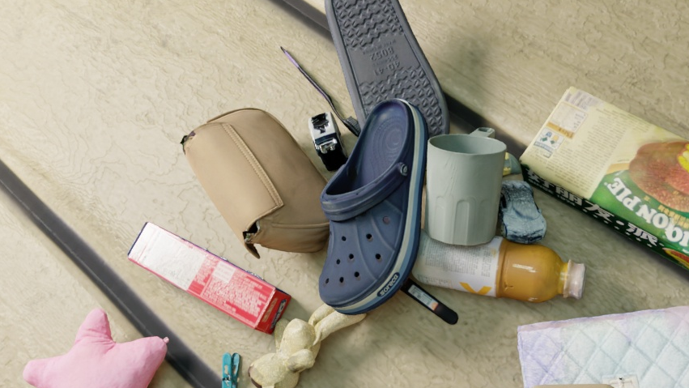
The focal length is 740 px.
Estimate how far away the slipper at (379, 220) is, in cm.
82.2
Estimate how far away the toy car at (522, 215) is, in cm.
83.9
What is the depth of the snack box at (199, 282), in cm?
91.8
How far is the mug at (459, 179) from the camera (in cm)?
82.4
